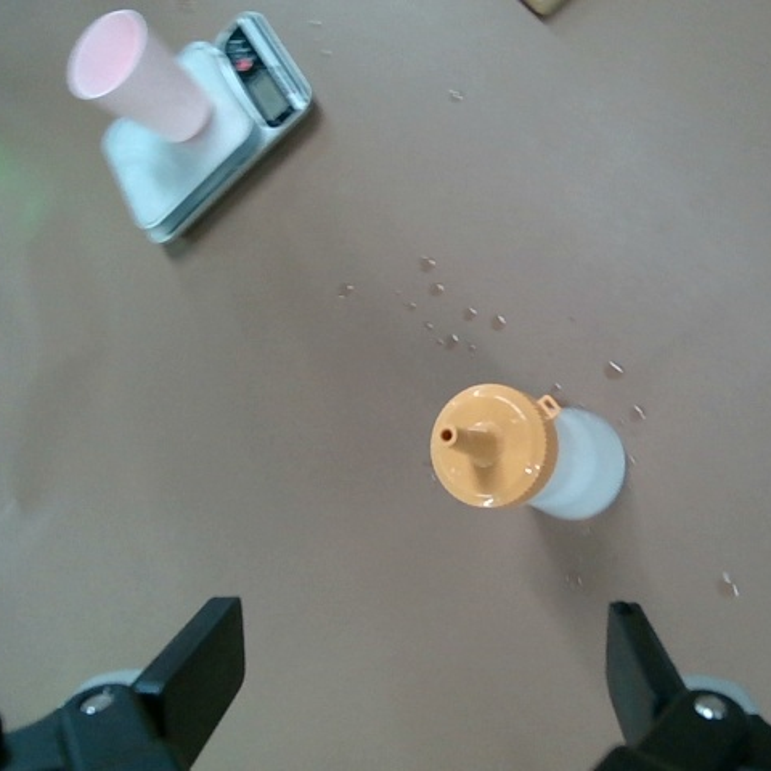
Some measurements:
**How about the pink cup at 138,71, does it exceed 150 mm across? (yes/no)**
no

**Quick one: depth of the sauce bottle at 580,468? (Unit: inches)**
I'd say 12.3 in.

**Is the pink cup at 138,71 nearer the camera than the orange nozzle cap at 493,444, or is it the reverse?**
The orange nozzle cap is nearer the lens.

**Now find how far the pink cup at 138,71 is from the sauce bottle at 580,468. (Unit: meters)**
Roughly 0.457 m in a straight line.

